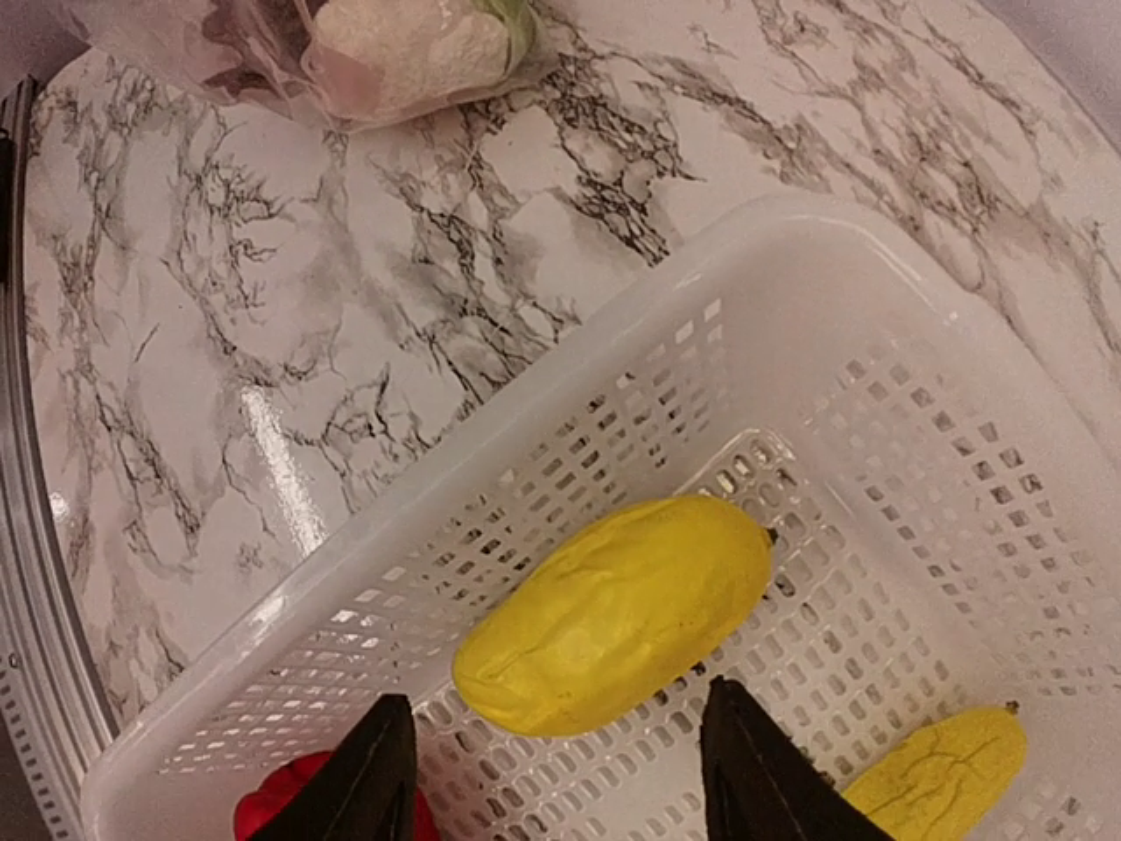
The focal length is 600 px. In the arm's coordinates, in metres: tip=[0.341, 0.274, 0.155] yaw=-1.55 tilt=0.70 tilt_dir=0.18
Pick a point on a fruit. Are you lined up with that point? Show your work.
Fruit: at (636, 600)
Going straight down, the gripper lands at: (588, 649)
Error right in the picture ≈ 0.014 m
Error up in the picture ≈ 0.015 m
Picture right, in the arm's axes = (cos(yaw), sin(yaw)) = (cos(-1.55), sin(-1.55)) = (0.021, -1.000)
Picture up, in the arm's axes = (-sin(yaw), cos(yaw)) = (1.000, 0.021)
Move = error right × picture right + error up × picture up = 0.014 × (0.021, -1.000) + 0.015 × (1.000, 0.021) = (0.015, -0.014) m
Goal = tip + move = (0.341, 0.274) + (0.015, -0.014) = (0.356, 0.260) m
Distance to move = √(0.015² + (-0.014)²) = 0.021 m
Lined up (within 0.02 m)? 0.021 ≥ 0.02, so no
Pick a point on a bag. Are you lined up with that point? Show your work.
Bag: at (347, 65)
Going straight down, the gripper lands at: (588, 649)
Error right in the picture ≈ -0.094 m
Error up in the picture ≈ 0.230 m
Picture right, in the arm's axes = (cos(yaw), sin(yaw)) = (cos(-1.55), sin(-1.55)) = (0.021, -1.000)
Picture up, in the arm's axes = (-sin(yaw), cos(yaw)) = (1.000, 0.021)
Move = error right × picture right + error up × picture up = -0.094 × (0.021, -1.000) + 0.230 × (1.000, 0.021) = (0.228, 0.099) m
Goal = tip + move = (0.341, 0.274) + (0.228, 0.099) = (0.569, 0.373) m
Distance to move = √(0.228² + 0.099²) = 0.249 m
Lined up (within 0.02 m)? 0.249 ≥ 0.02, so no
